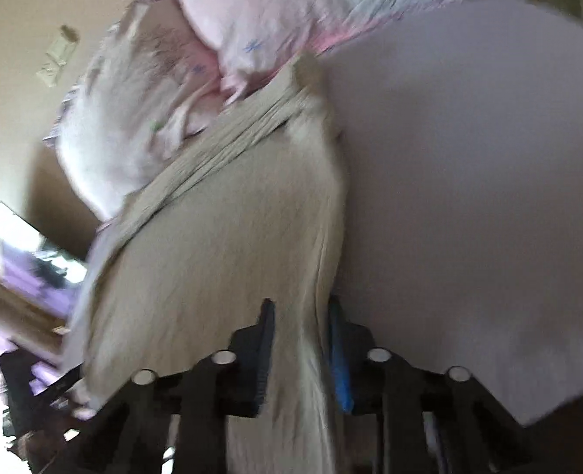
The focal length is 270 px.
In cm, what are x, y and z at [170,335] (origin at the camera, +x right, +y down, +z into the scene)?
(-9.9, 8.0, 19.1)

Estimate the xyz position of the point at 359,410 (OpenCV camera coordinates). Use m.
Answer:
(0.019, 0.049, 0.062)

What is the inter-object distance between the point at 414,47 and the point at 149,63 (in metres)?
0.421

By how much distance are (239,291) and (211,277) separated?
38mm

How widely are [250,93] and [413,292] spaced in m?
0.401

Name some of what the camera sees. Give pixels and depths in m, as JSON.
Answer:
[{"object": "lilac sheet", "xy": [495, 195], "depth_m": 0.100}]

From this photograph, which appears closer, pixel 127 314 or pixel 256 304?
pixel 256 304

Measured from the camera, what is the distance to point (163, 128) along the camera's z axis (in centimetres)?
42.9

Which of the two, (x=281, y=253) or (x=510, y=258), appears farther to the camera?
(x=281, y=253)

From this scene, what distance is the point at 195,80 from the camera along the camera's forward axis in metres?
0.392

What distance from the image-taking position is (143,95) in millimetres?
386

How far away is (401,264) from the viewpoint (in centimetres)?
11.6

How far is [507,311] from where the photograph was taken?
0.075 m

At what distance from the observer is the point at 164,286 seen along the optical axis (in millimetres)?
235

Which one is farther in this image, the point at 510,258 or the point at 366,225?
the point at 366,225

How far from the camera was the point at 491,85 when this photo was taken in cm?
12.9

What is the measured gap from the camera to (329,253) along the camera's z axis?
0.134 metres

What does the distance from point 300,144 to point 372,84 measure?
89 mm
